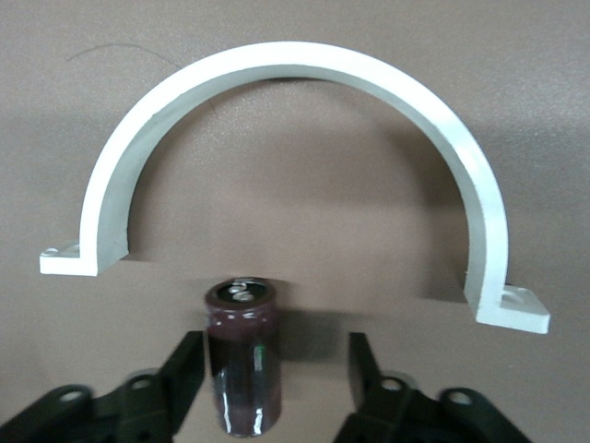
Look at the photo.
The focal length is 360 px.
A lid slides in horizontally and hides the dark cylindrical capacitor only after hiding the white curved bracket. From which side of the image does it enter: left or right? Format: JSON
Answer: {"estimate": "right"}
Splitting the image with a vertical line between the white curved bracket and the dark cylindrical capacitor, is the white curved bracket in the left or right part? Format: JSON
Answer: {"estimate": "right"}
